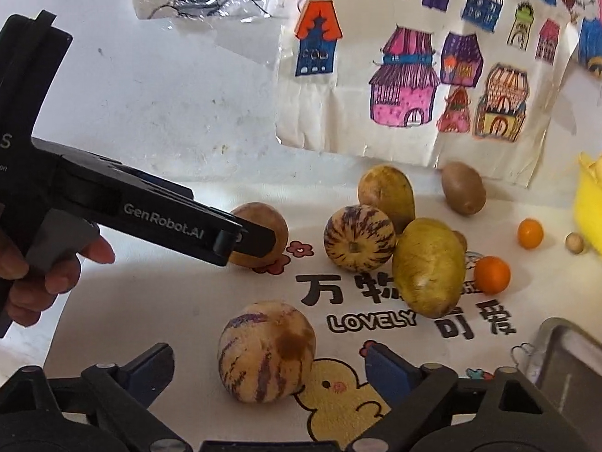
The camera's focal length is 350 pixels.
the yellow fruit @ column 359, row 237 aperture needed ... 5.2 cm
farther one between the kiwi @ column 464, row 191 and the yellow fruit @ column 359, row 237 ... the kiwi
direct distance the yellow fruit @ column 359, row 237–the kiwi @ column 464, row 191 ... 19.2 cm
